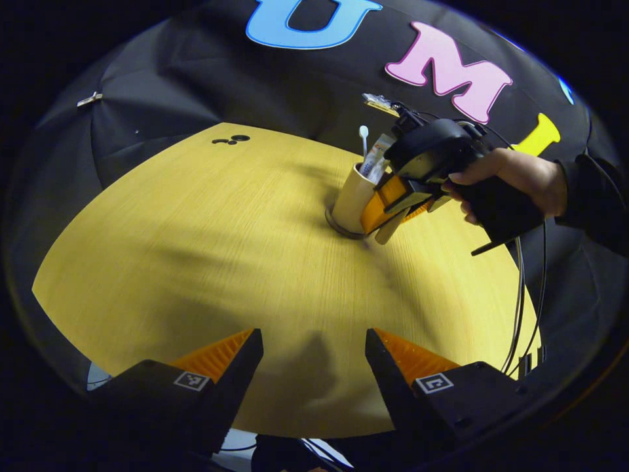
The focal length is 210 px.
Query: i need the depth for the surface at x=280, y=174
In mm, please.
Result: 420 mm
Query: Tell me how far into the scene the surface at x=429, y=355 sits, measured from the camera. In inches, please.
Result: 3.7 in
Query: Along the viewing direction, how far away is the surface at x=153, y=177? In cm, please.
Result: 30.1 cm
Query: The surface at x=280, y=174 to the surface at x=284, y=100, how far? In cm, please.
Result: 31.8 cm
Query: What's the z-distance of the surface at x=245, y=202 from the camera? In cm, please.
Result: 32.7 cm
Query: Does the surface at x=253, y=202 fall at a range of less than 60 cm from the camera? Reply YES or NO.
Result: YES
